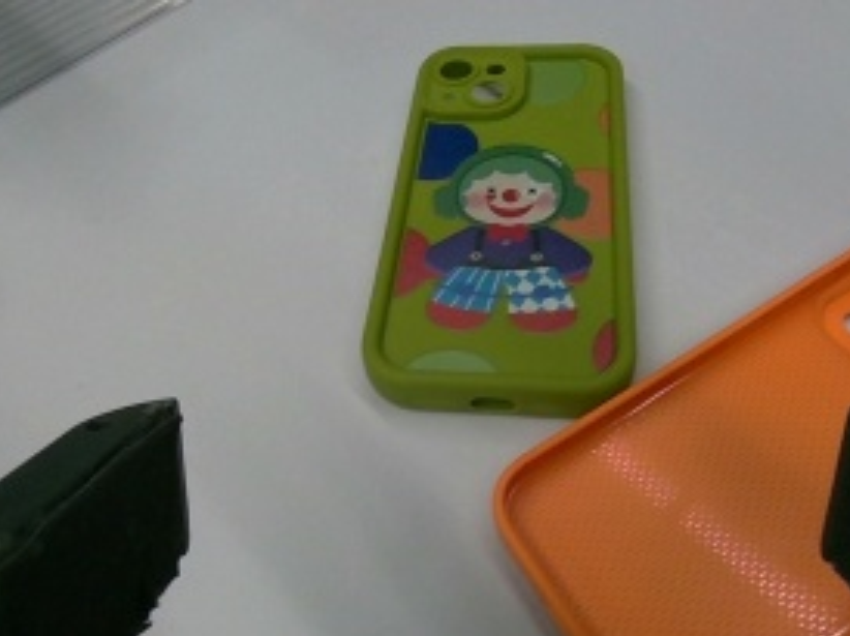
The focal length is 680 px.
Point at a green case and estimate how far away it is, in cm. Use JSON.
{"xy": [497, 330], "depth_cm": 18.7}
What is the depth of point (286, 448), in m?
0.19
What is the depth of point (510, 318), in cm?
18.9
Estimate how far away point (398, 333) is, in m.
0.19
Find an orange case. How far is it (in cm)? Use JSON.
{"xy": [662, 504], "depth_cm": 16.5}
